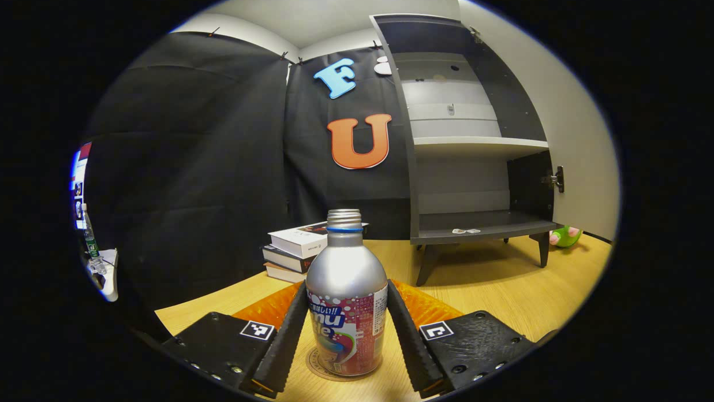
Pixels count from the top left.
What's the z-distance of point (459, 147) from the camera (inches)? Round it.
13
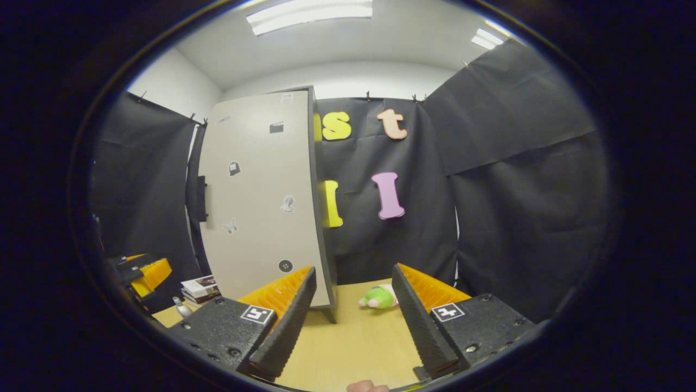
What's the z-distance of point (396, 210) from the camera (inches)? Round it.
34
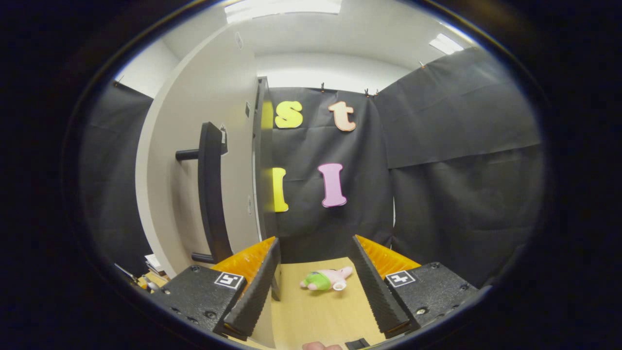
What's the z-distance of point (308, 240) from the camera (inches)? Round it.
37
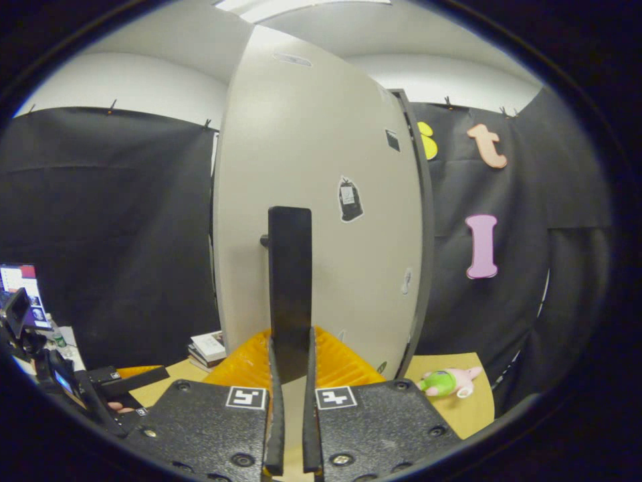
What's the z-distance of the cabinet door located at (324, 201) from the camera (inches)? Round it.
6
